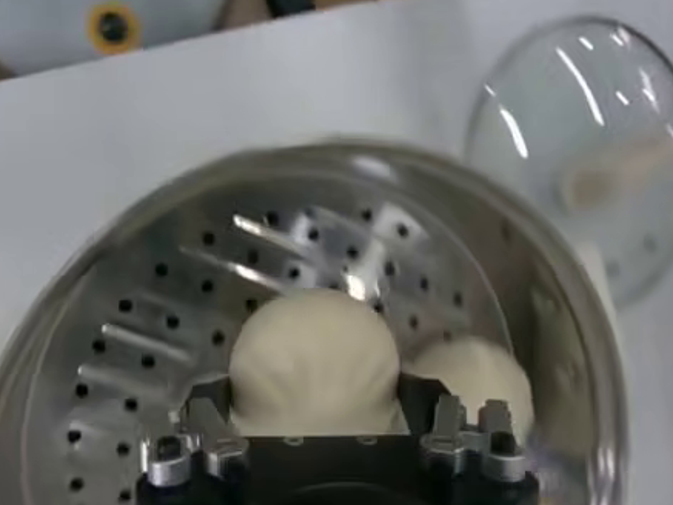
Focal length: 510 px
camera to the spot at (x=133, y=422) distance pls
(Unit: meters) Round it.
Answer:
Approx. 0.25 meters.
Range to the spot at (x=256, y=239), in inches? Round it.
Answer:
Approx. 11 inches.
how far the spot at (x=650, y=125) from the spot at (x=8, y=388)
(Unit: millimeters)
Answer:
Approx. 617 millimeters.
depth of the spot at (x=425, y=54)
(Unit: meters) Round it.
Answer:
Approx. 0.47 meters.
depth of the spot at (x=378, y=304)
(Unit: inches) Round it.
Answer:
Approx. 12 inches.
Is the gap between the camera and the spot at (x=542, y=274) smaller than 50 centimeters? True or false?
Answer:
True.
